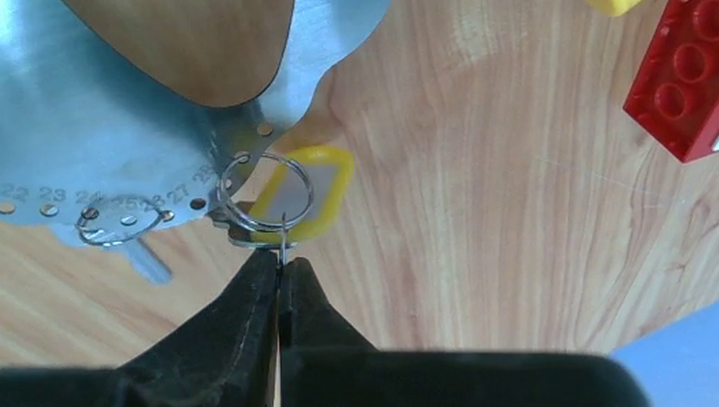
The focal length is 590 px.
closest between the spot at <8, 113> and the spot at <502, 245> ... The spot at <8, 113>.
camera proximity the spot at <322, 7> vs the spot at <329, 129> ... The spot at <322, 7>.
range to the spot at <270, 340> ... 9.3 cm.
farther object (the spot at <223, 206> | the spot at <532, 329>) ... The spot at <532, 329>.
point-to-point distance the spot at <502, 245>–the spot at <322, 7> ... 16.4 cm.
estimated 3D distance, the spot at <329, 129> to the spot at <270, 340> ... 9.3 cm.
